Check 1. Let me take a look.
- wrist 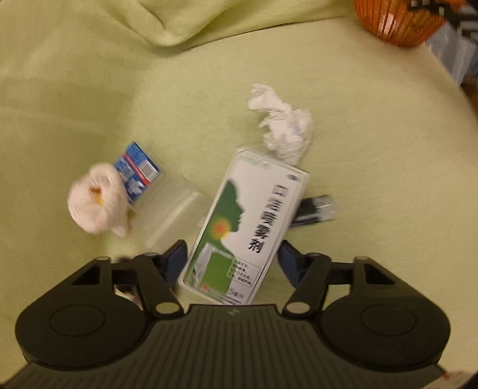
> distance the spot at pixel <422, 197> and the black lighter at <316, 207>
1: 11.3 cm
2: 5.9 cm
1
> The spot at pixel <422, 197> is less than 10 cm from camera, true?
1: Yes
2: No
2
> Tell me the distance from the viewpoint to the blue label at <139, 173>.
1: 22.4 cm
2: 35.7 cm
1
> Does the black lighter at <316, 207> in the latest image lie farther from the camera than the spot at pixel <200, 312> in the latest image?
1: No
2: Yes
2
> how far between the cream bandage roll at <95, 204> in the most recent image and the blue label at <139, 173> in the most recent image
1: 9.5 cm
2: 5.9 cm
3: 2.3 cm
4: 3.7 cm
2
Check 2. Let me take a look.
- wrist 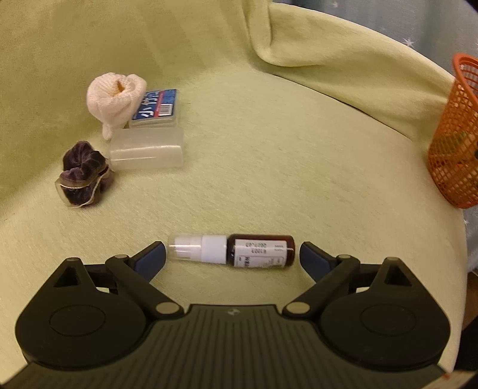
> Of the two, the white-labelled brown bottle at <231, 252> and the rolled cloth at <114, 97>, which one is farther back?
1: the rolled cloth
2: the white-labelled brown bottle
1
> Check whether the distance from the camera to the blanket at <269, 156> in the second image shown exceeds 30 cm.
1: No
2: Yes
1
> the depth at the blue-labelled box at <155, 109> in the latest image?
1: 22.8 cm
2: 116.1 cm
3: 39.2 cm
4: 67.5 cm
1
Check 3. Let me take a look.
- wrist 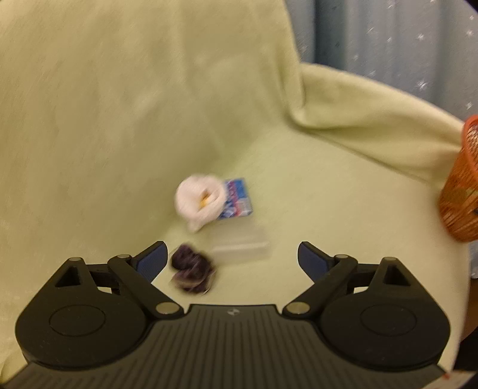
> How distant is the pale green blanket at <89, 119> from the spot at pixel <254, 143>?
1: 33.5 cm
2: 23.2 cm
1
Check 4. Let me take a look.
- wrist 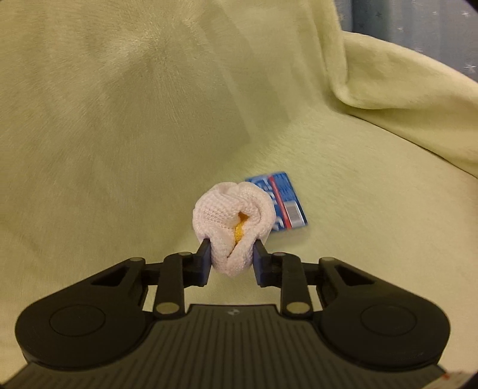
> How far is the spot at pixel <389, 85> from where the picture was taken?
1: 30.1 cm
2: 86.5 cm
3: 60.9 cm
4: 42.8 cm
1
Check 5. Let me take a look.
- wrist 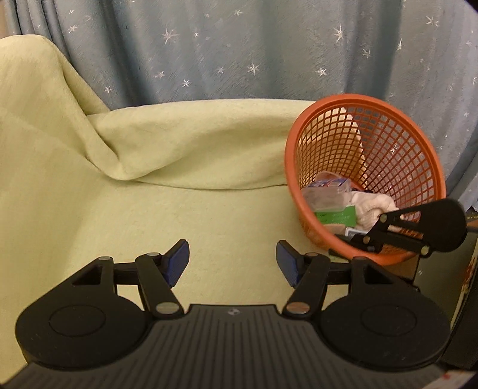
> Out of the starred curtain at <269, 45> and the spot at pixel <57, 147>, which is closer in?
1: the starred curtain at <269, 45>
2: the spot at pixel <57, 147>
2
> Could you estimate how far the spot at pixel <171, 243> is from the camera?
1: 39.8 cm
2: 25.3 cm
1
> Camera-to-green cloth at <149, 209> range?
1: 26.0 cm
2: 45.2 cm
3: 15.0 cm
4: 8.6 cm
2
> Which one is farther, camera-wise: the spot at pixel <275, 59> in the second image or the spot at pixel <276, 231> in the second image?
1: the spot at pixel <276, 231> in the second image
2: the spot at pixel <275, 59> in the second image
2
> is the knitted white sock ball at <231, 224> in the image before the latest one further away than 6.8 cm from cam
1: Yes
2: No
1
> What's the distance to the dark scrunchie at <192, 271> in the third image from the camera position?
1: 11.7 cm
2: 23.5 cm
2
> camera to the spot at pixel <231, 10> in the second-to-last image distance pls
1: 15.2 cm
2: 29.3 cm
1
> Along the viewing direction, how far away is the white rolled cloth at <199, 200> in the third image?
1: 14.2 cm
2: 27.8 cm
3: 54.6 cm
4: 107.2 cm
2
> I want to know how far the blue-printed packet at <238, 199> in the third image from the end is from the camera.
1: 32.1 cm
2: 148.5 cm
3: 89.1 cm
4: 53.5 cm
1
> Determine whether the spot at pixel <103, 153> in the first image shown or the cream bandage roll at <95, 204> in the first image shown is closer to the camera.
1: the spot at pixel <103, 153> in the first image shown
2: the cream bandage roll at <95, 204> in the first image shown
2
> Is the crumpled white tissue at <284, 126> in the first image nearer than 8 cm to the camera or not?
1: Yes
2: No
2
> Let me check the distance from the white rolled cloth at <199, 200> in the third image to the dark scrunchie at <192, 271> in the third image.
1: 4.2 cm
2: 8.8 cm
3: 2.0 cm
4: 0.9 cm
2
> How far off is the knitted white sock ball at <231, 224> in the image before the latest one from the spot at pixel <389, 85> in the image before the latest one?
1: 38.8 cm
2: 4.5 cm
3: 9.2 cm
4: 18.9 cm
1
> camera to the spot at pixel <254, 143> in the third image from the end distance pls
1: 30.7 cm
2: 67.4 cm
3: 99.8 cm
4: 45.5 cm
4
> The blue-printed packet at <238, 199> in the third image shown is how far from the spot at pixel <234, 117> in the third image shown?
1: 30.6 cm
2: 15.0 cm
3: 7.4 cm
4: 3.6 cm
2
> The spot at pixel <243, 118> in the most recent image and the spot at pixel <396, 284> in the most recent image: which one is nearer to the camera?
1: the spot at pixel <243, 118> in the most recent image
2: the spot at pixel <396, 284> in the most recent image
2
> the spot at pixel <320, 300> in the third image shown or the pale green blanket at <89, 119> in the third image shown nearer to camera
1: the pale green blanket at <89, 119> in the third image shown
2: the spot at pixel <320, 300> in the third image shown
2
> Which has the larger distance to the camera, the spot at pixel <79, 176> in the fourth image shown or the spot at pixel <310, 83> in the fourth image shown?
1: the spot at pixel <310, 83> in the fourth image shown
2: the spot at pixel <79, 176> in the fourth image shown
1
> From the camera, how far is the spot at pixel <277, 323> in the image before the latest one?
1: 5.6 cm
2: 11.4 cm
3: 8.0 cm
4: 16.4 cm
1
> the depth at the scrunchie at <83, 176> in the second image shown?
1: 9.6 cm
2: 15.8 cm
2
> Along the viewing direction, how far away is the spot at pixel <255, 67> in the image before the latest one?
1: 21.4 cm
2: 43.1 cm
1
